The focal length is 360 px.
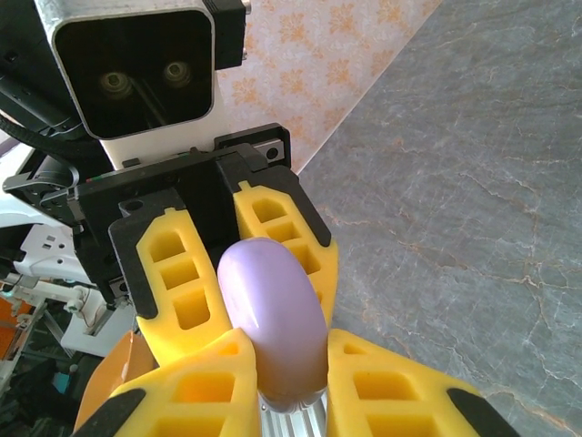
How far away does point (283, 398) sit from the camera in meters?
0.088

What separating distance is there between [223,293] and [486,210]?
0.342 m

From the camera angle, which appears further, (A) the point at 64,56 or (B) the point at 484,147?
(B) the point at 484,147

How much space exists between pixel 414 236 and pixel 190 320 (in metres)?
0.356

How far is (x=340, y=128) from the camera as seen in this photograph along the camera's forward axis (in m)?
0.659

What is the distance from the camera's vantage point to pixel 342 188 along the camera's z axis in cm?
57.1

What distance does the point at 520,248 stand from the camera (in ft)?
1.059

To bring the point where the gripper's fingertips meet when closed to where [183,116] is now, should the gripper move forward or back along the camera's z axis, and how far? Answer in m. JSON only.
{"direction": "forward", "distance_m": 0.032}

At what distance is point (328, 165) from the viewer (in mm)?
634

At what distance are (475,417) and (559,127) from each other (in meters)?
0.389

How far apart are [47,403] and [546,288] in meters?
3.124

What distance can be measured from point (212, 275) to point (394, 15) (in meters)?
0.715

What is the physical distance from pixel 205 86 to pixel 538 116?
38.3 cm

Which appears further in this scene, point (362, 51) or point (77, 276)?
point (362, 51)

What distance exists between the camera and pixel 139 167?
0.462 feet

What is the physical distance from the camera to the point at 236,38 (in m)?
0.116

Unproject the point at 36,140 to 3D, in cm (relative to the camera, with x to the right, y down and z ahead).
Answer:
(-14.2, -4.1, 19.4)

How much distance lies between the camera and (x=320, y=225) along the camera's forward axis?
0.129 m

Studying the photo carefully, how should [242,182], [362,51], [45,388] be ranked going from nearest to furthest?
[242,182] → [362,51] → [45,388]

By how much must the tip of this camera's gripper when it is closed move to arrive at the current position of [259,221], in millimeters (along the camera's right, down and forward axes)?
(-14, -33, 41)

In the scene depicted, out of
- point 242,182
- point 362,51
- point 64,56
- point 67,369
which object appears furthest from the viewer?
point 67,369

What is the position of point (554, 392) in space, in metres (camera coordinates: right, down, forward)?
(0.191, 0.130, 0.259)

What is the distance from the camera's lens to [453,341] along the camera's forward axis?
33.0 centimetres

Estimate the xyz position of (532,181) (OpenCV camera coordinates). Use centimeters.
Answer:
(23.1, -3.3, 34.2)

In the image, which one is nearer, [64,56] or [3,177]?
[64,56]

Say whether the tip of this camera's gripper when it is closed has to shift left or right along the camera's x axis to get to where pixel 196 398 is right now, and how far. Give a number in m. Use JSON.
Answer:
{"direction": "left", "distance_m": 0.020}

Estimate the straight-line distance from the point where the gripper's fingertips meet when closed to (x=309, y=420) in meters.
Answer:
0.381
